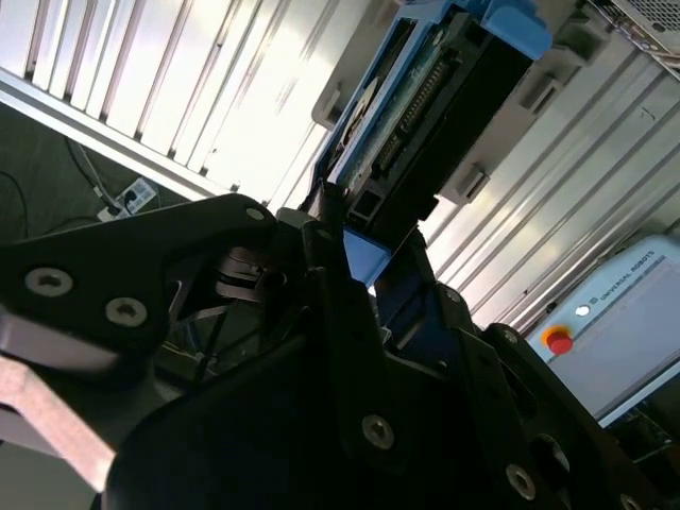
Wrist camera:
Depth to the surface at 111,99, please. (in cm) roughly 45.3cm
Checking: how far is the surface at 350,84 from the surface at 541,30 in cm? roughly 34.9cm
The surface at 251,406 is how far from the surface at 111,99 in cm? roughly 49.0cm
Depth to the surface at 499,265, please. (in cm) roughly 54.7cm
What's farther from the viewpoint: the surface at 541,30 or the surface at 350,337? the surface at 541,30
